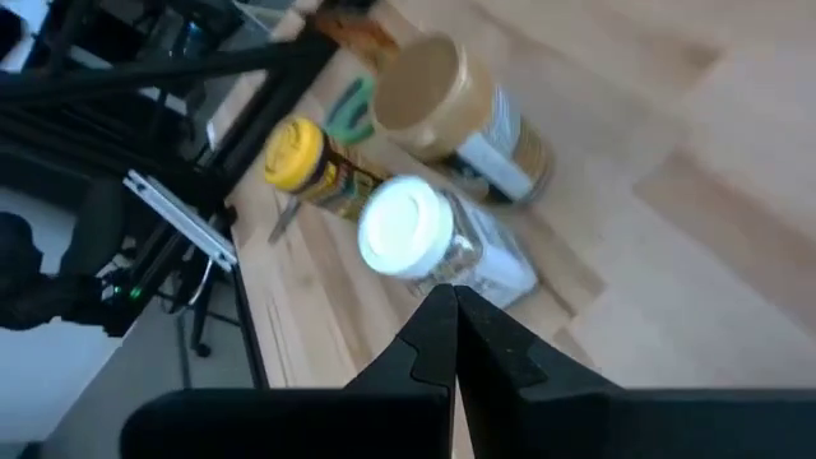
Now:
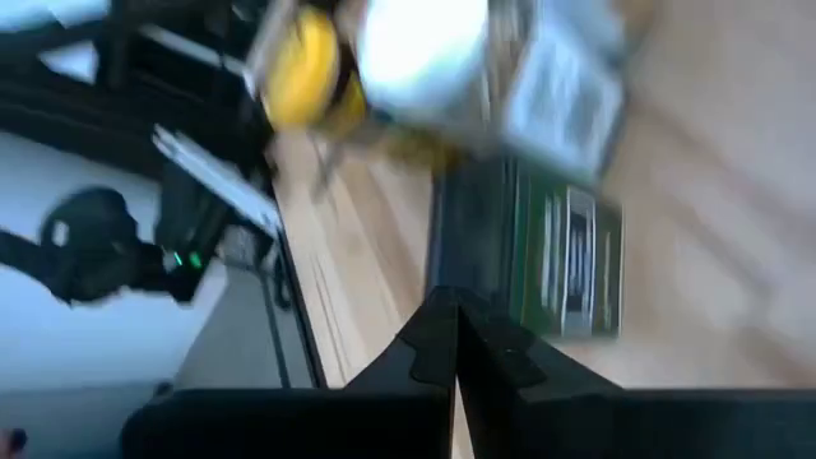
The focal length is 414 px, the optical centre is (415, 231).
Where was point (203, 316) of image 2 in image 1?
[105, 360]
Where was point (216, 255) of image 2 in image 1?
[157, 290]
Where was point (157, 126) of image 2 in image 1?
[131, 171]
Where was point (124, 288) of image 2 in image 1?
[55, 320]
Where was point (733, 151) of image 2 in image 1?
[561, 234]
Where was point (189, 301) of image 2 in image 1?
[122, 333]
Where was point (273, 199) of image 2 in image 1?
[229, 239]
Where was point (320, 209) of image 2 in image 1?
[276, 249]
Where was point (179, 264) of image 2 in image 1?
[116, 297]
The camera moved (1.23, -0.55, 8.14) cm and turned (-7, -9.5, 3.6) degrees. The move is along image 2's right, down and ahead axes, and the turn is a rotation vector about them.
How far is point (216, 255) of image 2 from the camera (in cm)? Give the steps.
Same point in image 1: (157, 290)
Lens distortion: small
With the camera's turn undone = (157, 290) rotated by (7, 9.5, -3.6) degrees = (249, 249)
Disparity in x = 249 − 216 = 33 px
Pixels from centre = 249 − 415 = -166 px
Depth = (focal length × move right − pixels from centre × move ahead) ÷ disparity = (414 × 1.23 − (-166) × 8.14) ÷ 33 = (509.22 − (-1351.24)) ÷ 33 = 1860.46 ÷ 33 = 56.4 cm
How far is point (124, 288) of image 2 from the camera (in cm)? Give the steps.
Same point in image 1: (55, 320)
Lens distortion: small
With the camera's turn undone = (55, 320) rotated by (7, 9.5, -3.6) degrees = (170, 279)
Disparity in x = 170 − 124 = 46 px
Pixels from centre = 170 − 415 = -245 px
Depth = (focal length × move right − pixels from centre × move ahead) ÷ disparity = (414 × 1.23 − (-245) × 8.14) ÷ 46 = (509.22 − (-1994.3)) ÷ 46 = 2503.52 ÷ 46 = 54.4 cm
